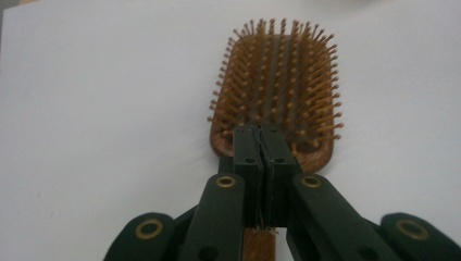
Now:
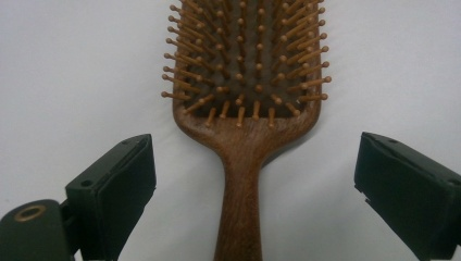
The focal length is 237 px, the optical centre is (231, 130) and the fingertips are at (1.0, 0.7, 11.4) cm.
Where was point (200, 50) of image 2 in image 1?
[245, 90]
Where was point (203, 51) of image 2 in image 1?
[247, 90]
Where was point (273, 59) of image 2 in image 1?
[298, 105]
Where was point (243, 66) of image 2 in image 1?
[276, 106]
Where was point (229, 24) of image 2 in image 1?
[269, 75]
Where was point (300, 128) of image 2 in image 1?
[316, 163]
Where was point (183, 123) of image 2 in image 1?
[217, 147]
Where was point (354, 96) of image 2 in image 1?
[360, 148]
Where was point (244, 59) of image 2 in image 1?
[277, 100]
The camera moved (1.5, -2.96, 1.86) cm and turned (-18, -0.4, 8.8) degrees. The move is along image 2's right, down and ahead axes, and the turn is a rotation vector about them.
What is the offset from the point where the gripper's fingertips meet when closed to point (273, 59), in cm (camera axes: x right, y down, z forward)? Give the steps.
Same point in image 1: (298, 105)
Lens distortion: small
Corrected for the turn = (298, 105) rotated by (18, 0.4, -8.8) degrees = (295, 13)
Disparity in y = 13 - 59 = -46 px
Pixels from centre = 13 - 130 = -117 px
Depth = (focal length * move down - pixels from centre * move ahead) / disparity = (237 * (-2.96) - (-117) * 1.86) / (-46) = (-701.52 - (-217.62)) / (-46) = -483.9 / (-46) = 10.5 cm
Right of the camera = (x - centre x) * depth / focal length = (273 - 231) * 10.5 / 237 = 1.9 cm
Down from the camera = (y - centre y) * depth / focal length = (59 - 130) * 10.5 / 237 = -3.1 cm
From the fingertips = (right, down, depth) - fingertips = (1.9, -3.1, 10.5) - (1.0, 0.7, 11.4) = (0.9, -3.8, -0.9) cm
Would closing now pinch that exact spot? no
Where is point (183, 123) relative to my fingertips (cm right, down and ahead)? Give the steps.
Same point in image 1: (217, 147)
Lens distortion: small
Corrected for the turn = (217, 147) rotated by (18, 0.4, -8.8) degrees = (215, 74)
Disparity in y = 74 - 123 = -49 px
Pixels from centre = 74 - 130 = -56 px
Depth = (focal length * move down - pixels from centre * move ahead) / disparity = (237 * (-2.96) - (-56) * 1.86) / (-49) = (-701.52 - (-104.16)) / (-49) = -597.36 / (-49) = 12.2 cm
Right of the camera = (x - centre x) * depth / focal length = (183 - 231) * 12.2 / 237 = -2.5 cm
Down from the camera = (y - centre y) * depth / focal length = (123 - 130) * 12.2 / 237 = -0.4 cm
From the fingertips = (right, down, depth) - fingertips = (-2.5, -0.4, 12.2) - (1.0, 0.7, 11.4) = (-3.5, -1.1, 0.8) cm
Would closing now pinch that exact spot? maybe
